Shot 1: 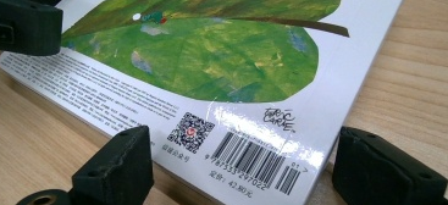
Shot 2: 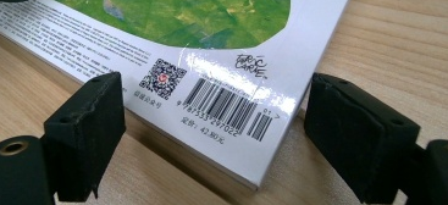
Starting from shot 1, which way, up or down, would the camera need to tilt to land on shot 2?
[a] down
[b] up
[a] down
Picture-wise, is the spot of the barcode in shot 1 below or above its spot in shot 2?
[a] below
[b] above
[a] below
